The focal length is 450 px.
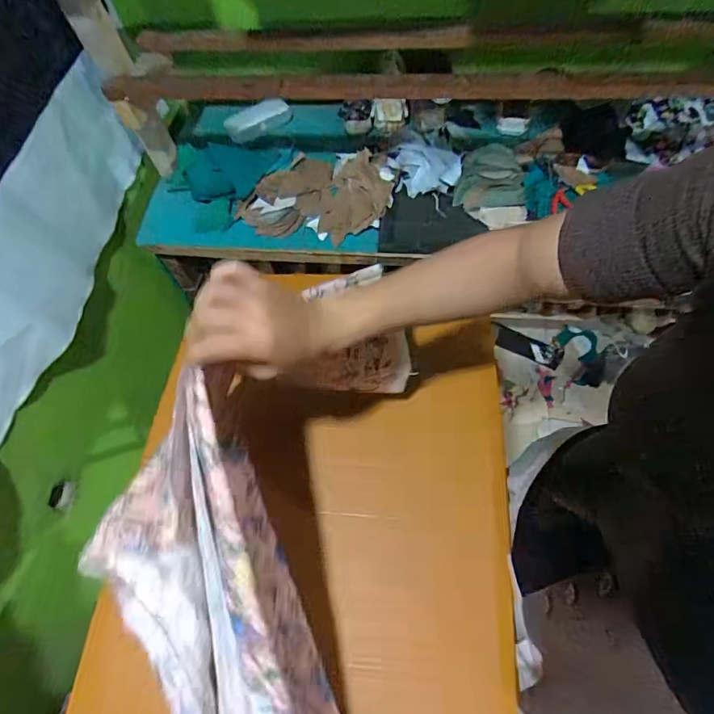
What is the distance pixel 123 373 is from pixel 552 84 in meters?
1.011

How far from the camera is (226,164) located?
0.993m

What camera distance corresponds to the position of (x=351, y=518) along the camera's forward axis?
569mm

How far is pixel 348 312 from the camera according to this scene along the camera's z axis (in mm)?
382

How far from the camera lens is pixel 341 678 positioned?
486mm

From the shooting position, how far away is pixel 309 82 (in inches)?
28.79

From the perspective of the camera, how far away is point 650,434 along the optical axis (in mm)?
319

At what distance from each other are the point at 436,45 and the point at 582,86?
0.926ft

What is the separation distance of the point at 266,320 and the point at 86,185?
76.9cm

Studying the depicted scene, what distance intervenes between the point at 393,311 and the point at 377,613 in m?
0.361

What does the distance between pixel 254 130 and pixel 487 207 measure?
0.558 m

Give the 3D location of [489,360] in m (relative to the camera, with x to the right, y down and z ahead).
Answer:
(0.405, 0.011, 1.378)

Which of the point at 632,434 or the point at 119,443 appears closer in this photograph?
the point at 632,434

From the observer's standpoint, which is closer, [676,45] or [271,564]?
[271,564]

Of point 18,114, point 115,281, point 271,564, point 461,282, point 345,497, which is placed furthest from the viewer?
point 115,281

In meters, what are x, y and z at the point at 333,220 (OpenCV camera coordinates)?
(-0.048, -0.274, 0.910)

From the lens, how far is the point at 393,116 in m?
0.986

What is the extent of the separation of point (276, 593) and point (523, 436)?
0.943 m

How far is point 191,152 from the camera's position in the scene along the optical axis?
3.219 ft

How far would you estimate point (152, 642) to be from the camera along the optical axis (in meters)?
0.380

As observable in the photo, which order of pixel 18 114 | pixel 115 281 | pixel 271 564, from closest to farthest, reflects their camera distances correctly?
pixel 271 564
pixel 18 114
pixel 115 281

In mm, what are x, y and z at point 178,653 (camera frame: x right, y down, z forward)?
(-151, 251, 383)

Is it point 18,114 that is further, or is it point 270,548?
point 18,114
